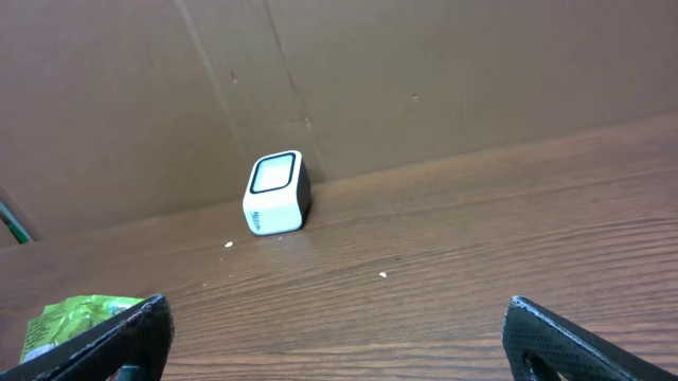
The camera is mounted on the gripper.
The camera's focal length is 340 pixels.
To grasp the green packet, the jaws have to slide left.
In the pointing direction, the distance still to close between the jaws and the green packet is 8.5 inches.
